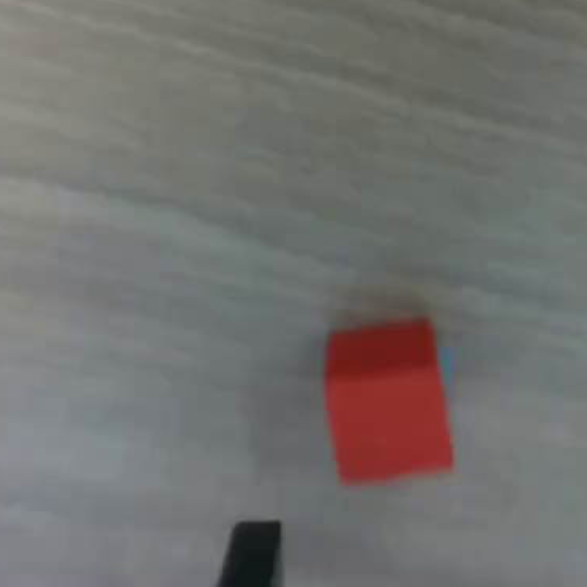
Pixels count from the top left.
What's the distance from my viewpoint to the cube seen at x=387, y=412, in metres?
0.204 m
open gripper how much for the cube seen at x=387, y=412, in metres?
0.025 m
